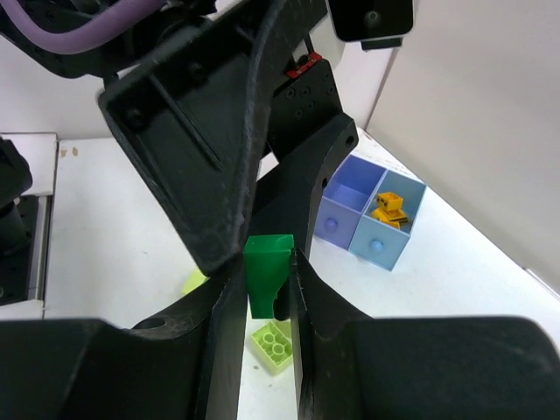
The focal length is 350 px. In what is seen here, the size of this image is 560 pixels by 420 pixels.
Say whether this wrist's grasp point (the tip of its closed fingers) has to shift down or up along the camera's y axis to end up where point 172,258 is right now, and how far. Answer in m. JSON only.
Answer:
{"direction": "down", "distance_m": 0.044}

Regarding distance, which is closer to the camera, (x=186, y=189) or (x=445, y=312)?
(x=186, y=189)

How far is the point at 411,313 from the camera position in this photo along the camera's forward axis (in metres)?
0.470

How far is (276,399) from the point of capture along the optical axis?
1.167ft

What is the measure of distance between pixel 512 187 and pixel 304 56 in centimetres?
59.4

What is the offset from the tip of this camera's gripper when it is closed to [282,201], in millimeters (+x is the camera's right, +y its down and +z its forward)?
(5, -25, 38)

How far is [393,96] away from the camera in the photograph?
33.23 inches

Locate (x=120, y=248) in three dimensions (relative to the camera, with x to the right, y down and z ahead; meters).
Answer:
(-0.222, 0.049, 0.474)

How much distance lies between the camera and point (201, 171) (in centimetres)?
12.0

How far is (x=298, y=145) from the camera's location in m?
0.204

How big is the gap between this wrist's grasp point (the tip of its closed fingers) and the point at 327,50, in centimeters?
12.2

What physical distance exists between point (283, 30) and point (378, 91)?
831 millimetres

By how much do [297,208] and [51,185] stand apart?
0.524 m

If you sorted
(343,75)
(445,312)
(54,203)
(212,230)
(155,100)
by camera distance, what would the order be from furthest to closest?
(343,75)
(54,203)
(445,312)
(155,100)
(212,230)

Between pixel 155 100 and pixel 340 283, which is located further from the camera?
pixel 340 283

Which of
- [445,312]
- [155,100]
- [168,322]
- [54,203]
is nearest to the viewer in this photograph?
[168,322]

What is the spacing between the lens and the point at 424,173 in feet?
2.581

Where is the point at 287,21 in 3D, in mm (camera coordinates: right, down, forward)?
(2, -74, 133)

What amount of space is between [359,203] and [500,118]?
29.4 cm

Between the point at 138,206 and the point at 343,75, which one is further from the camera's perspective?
the point at 343,75

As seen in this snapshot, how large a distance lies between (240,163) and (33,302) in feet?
1.326

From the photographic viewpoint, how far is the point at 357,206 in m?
0.636

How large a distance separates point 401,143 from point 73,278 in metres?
0.733

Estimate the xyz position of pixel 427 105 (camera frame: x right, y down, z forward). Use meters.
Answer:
(0.320, -0.235, 0.756)

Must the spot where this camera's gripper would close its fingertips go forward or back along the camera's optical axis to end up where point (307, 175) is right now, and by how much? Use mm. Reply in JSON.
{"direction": "forward", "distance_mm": 42}

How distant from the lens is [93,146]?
0.653 m

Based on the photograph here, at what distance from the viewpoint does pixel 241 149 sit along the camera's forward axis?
11.9 cm
